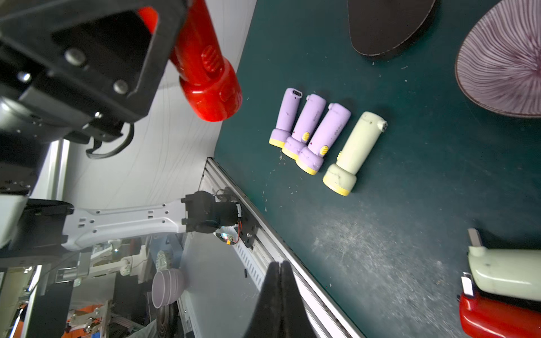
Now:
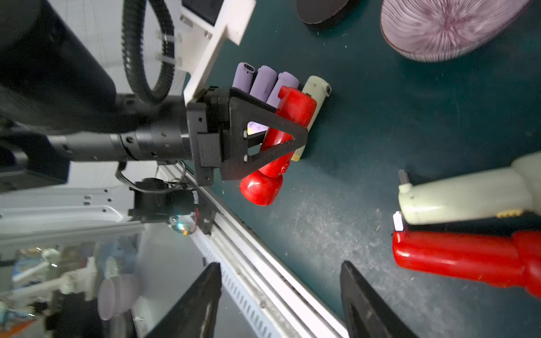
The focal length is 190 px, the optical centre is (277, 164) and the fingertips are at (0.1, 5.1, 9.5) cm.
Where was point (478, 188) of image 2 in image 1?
out of view
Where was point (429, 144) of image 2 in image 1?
[508, 202]
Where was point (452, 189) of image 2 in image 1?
[539, 265]
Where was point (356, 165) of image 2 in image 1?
[414, 210]
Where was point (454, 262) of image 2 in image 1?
out of view
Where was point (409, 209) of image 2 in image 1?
[483, 276]
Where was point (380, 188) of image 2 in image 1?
[443, 240]
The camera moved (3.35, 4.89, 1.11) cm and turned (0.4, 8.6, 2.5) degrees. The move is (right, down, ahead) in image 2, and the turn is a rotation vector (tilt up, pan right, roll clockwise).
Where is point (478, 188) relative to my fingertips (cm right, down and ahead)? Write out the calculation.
Same point in image 1: out of view, so can't triangulate
Depth ≈ 16.2 cm
Right of the camera = (x - centre x) × depth / focal length = (478 - 277) × 16.2 / 190 = 17.1 cm
Down from the camera = (y - centre y) × depth / focal length = (188 - 164) × 16.2 / 190 = 2.0 cm
Offset = (right, down, depth) - fingertips = (17.1, 2.0, 16.2) - (0.1, 5.1, 9.5) = (17.0, -3.1, 6.7) cm
Between the fingers? no
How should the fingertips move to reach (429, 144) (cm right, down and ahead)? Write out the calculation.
Same point in image 1: (508, 202)
Lens distortion: small, but non-square pixels can throw off triangulation
Depth ≈ 21.4 cm
Right of the camera ≈ 17.1 cm
Down from the camera ≈ -2.1 cm
Offset = (right, down, depth) - fingertips = (17.1, -2.1, 21.4) - (0.1, 5.1, 9.5) = (17.0, -7.2, 11.9) cm
Between the fingers? no
